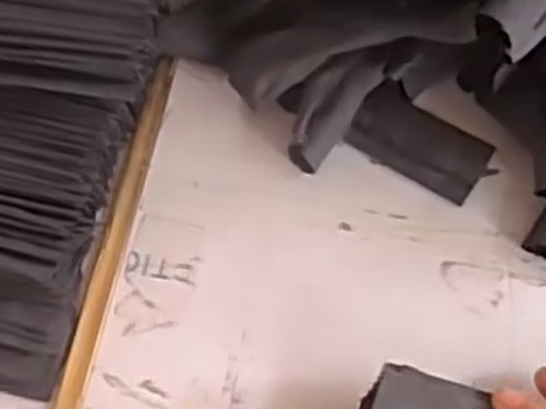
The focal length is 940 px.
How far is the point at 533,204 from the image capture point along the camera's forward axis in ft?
1.665

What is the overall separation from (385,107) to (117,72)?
0.153m

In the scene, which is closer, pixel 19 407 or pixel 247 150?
pixel 19 407

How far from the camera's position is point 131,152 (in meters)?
0.516

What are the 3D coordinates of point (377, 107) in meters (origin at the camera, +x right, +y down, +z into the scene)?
(0.057, -0.054, 0.522)

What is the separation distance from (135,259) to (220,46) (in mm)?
130

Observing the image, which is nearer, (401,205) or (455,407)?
(455,407)

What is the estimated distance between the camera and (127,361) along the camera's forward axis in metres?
0.473

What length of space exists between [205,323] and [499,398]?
14.8cm

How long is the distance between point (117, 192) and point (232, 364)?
0.113 meters

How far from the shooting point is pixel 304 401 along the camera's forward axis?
46.6 cm

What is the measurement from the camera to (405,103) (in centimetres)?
52.0

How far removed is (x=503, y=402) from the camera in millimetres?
429

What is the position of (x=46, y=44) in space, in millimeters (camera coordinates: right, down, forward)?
(-114, -80, 466)

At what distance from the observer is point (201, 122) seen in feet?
1.730

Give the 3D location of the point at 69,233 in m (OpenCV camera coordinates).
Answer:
(-0.101, 0.014, 0.461)

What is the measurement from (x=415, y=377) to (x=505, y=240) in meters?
0.106

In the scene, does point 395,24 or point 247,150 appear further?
point 247,150

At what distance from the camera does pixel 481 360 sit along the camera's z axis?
0.477 metres

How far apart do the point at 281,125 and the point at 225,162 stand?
0.038 meters

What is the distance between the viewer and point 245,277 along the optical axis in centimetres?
49.2
